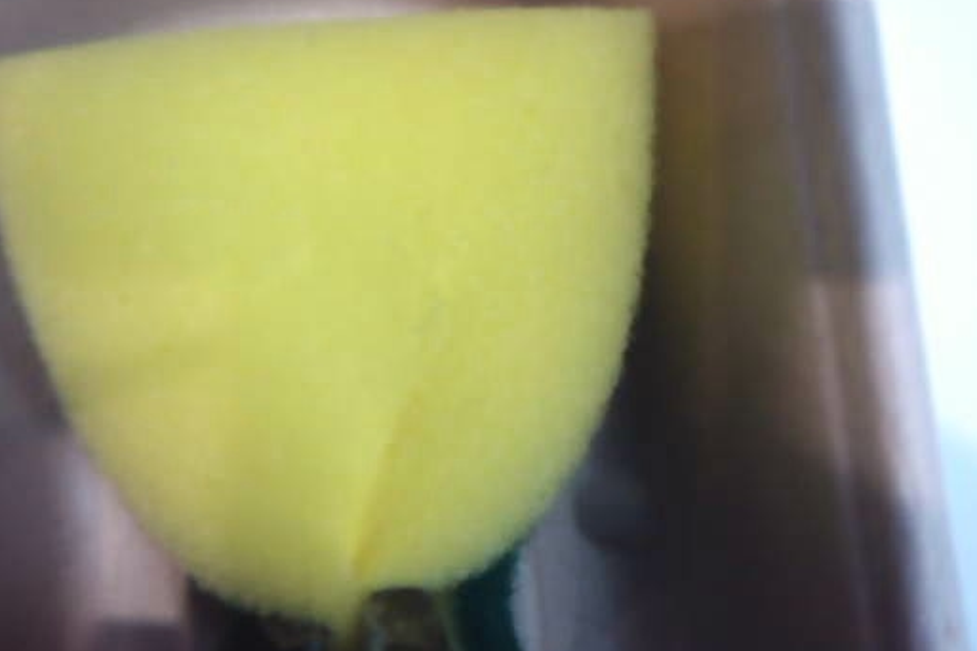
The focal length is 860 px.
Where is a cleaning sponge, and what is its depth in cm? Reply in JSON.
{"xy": [328, 330], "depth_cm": 8.0}
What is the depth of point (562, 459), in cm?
8.6
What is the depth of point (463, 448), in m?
0.081
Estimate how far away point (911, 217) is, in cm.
12.0
